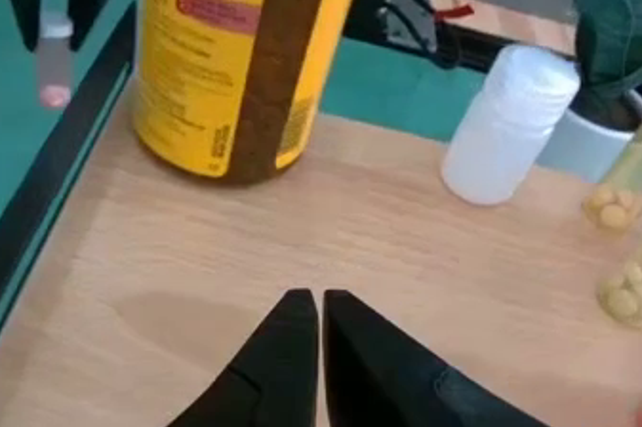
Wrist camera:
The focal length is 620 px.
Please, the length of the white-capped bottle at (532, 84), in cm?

6.5 cm.

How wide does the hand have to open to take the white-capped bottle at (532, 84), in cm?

3.2 cm.

